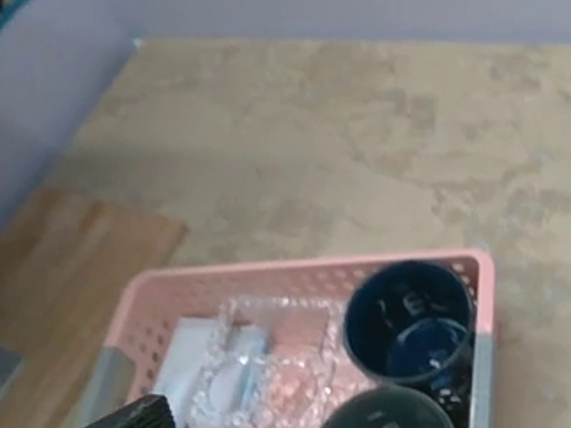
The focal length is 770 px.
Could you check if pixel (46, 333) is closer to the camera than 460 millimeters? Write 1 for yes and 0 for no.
0
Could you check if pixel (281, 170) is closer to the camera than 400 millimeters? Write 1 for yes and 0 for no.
0
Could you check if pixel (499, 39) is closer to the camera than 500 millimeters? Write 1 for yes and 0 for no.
0
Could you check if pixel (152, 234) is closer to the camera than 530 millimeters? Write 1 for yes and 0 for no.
0
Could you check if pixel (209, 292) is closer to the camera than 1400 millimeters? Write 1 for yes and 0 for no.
1
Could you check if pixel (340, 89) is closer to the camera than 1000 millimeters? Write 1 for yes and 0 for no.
1
